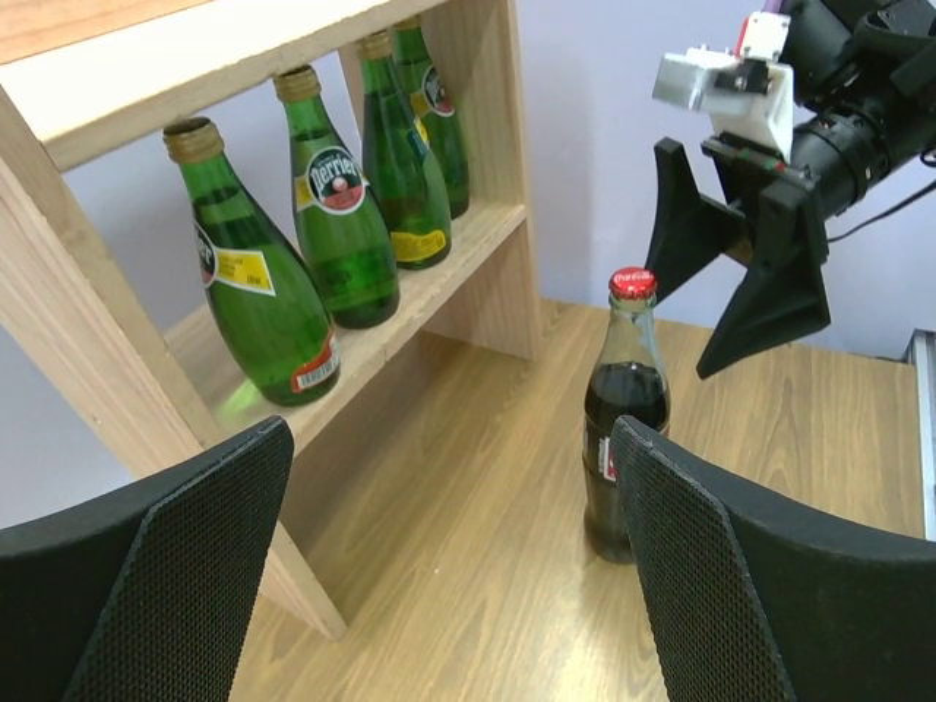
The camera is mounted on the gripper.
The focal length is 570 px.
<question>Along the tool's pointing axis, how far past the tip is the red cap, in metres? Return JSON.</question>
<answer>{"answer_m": 0.167}</answer>
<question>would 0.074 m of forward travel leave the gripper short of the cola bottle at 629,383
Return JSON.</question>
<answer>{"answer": true}</answer>
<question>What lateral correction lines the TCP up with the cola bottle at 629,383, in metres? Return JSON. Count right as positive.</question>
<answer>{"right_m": 0.111}</answer>
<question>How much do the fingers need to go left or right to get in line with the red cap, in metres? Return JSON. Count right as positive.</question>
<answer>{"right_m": 0.101}</answer>
